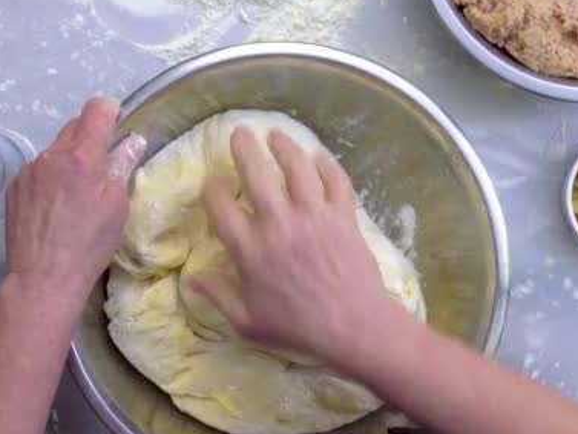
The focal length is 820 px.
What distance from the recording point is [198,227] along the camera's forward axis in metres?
0.68

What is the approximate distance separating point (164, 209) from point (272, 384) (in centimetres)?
17

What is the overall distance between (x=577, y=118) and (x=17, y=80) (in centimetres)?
53

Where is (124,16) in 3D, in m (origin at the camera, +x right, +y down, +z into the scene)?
(-0.15, -0.19, 0.76)

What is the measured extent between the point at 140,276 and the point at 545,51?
1.28ft

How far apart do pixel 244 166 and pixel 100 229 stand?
0.38 ft

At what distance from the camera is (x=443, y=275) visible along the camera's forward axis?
730 millimetres

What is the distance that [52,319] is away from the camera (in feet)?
1.87

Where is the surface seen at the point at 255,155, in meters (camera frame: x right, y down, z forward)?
(-0.03, -0.05, 0.61)

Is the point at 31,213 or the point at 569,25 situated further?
the point at 569,25

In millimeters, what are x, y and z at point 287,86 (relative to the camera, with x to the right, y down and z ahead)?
(-1, -110, 693)

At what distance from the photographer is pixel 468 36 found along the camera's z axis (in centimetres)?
70

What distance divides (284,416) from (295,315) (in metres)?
0.15

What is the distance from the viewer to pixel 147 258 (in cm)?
66

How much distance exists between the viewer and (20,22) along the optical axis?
757 millimetres

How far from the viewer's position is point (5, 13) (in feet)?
2.48

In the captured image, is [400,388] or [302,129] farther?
[302,129]

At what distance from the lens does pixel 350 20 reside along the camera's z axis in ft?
2.53

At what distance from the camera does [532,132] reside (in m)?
0.78

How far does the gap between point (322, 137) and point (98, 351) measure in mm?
272

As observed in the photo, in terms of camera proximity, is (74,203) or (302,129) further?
(302,129)
